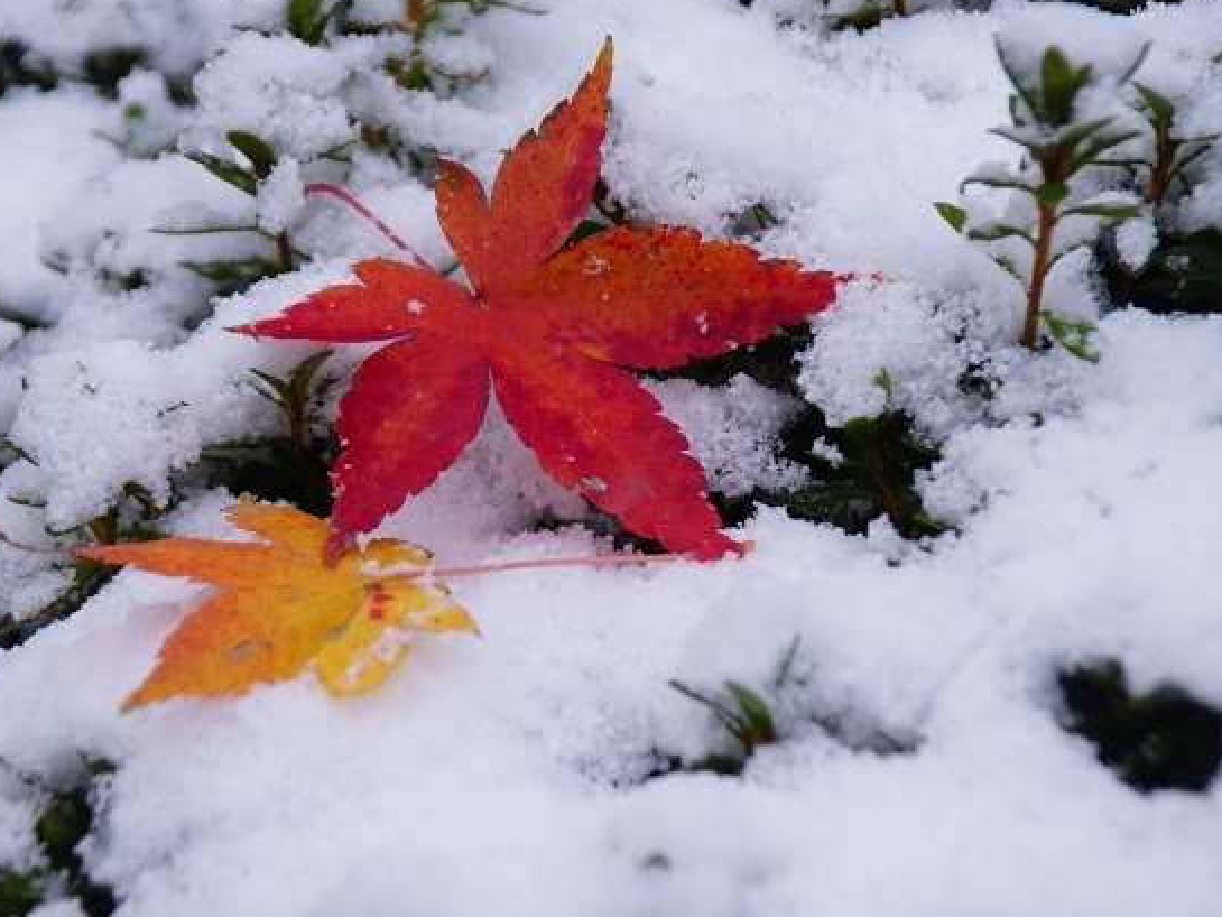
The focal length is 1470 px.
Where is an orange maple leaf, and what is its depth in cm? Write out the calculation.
Position in the image: (545, 339)
Edges: (236, 330), (828, 276)
Apparent size = sqrt((828 - 236)^2 + (330 - 276)^2) = 594 px
Physical size ≈ 6.8 cm
Depth = focal length * physical size / apparent size = 1470 * 6.8 / 594 = 16.8 cm
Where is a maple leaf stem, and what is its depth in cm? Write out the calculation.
Position in the image: (525, 566)
Edges: (366, 577), (693, 557)
Apparent size = sqrt((693 - 366)^2 + (577 - 557)^2) = 328 px
Physical size ≈ 3.6 cm
Depth = focal length * physical size / apparent size = 1470 * 3.6 / 328 = 16.1 cm
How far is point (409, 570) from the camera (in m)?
0.162
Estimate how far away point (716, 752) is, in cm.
14.4
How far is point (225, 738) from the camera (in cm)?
15.0
